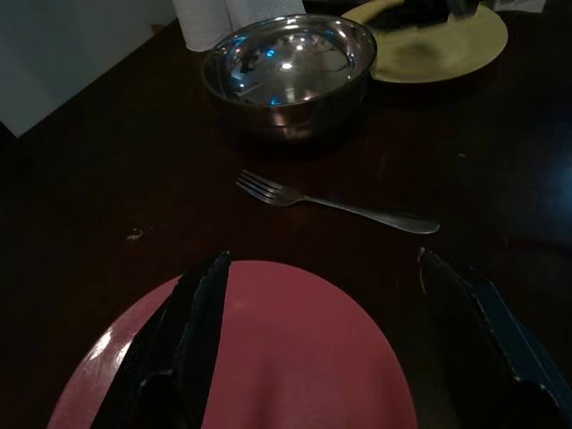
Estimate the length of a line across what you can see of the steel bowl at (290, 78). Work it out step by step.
True size ≈ 15.6 cm
Opposite edges: (203, 78), (367, 78)
Size in pixels = 367 - 203 = 164 px
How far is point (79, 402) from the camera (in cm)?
21.8
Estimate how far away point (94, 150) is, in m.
0.408
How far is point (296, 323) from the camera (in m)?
0.232
